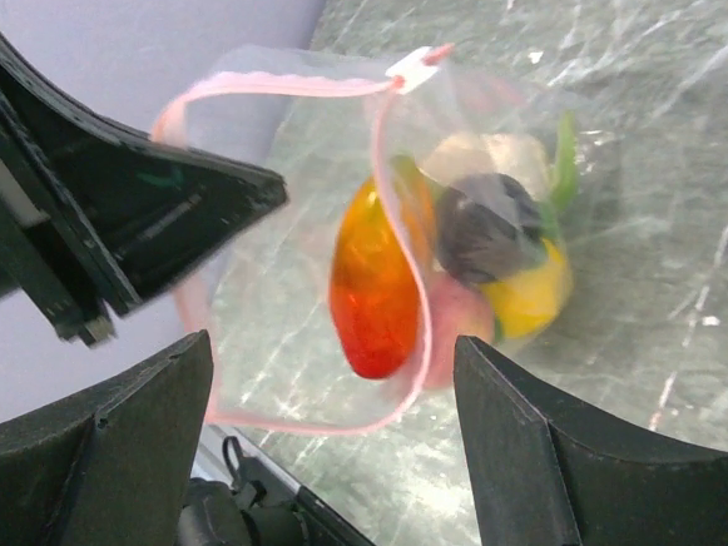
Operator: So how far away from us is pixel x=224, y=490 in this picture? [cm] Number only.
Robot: 42.5
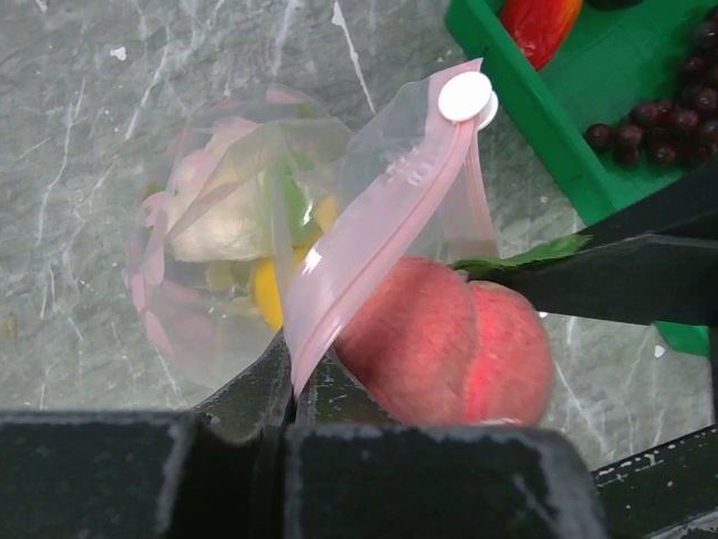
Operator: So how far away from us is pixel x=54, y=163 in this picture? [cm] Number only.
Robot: 35.2
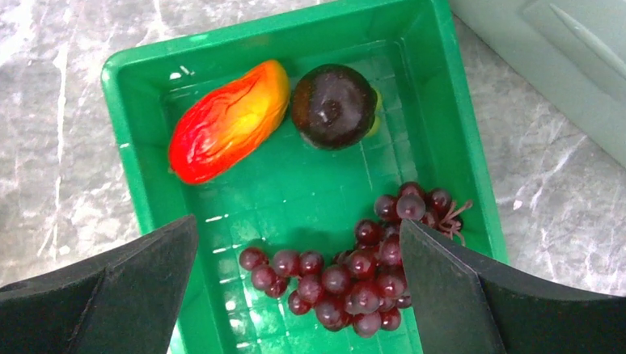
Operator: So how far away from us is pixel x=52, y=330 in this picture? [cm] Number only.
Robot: 6.6
